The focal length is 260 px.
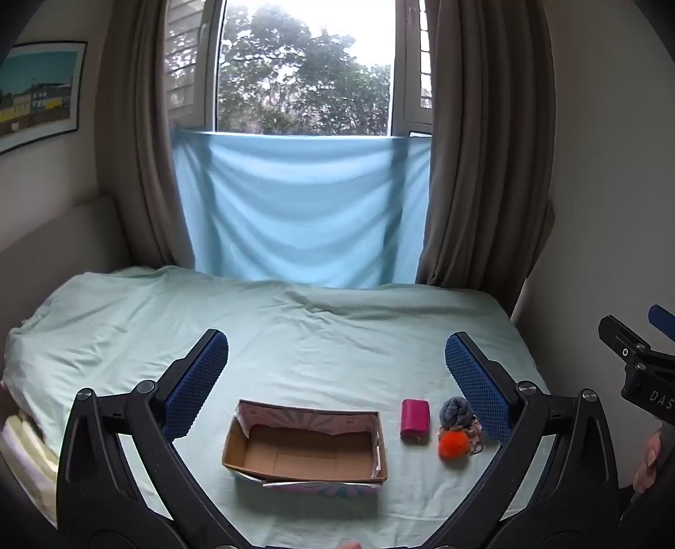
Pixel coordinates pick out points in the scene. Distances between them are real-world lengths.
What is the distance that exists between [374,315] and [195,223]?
1008 millimetres

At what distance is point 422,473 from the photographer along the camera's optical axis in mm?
414

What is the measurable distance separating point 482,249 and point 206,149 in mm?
1340

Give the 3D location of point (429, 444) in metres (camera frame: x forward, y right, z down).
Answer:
(0.483, 0.218, 0.442)

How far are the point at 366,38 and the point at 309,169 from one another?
0.687 metres

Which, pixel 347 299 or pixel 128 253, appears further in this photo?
pixel 128 253

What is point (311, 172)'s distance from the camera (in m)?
1.085

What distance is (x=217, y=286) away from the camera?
3.335ft

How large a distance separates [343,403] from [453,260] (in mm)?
692

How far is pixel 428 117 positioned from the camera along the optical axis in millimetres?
960

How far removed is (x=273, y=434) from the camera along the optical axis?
49.9cm

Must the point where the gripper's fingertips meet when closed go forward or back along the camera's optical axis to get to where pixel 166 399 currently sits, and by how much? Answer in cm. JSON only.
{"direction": "back", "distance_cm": 6.9}

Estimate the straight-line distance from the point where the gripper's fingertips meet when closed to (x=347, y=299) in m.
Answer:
0.822

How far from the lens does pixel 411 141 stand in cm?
100.7

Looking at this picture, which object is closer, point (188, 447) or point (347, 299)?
point (188, 447)

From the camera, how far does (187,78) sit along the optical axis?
34.88 inches

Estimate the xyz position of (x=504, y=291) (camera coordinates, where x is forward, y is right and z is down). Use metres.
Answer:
(1.055, 0.791, 0.147)

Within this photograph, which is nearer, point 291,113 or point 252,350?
point 252,350

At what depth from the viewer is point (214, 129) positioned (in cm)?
102.7

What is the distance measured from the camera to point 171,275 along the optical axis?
1040mm

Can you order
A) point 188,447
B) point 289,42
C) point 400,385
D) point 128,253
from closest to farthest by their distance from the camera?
point 188,447 → point 400,385 → point 289,42 → point 128,253

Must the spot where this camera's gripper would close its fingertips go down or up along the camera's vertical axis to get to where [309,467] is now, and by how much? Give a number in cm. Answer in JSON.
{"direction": "down", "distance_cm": 41.5}

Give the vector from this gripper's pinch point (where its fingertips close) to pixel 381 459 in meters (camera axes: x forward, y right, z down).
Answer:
(0.261, 0.084, 0.351)

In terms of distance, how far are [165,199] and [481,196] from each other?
137.8cm

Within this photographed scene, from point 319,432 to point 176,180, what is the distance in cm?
117.4

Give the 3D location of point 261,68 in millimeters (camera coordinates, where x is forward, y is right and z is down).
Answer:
(915, -351, -874)

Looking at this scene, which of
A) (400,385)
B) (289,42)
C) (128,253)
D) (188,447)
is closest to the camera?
(188,447)
